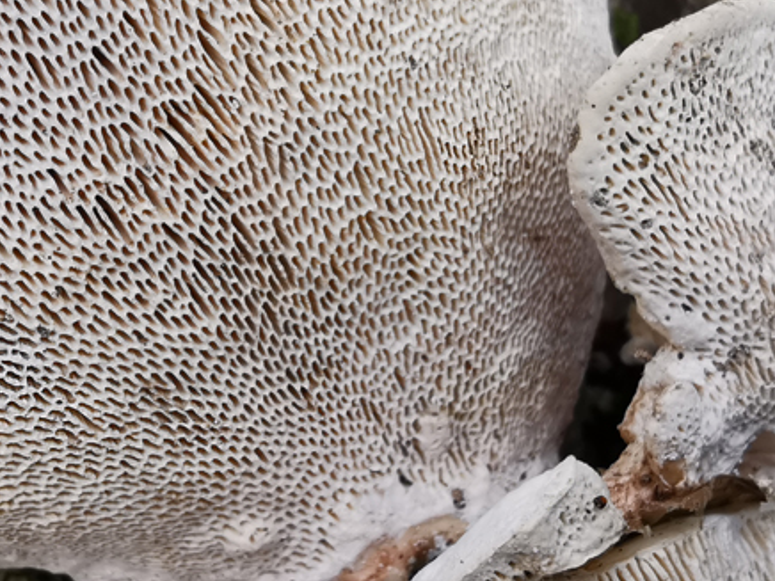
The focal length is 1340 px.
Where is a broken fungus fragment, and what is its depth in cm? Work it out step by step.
Pixel: (745, 251)
Edge pixels: (735, 2), (767, 493)
Size in the image = sqrt((767 - 735)^2 + (493 - 2)^2) = 492 px
Physical size: about 4.8 cm
Depth = focal length * physical size / size in the image = 1340 * 4.8 / 492 = 13.1 cm
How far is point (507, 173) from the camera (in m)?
0.135
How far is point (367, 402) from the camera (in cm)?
14.1
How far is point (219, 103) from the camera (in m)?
0.120
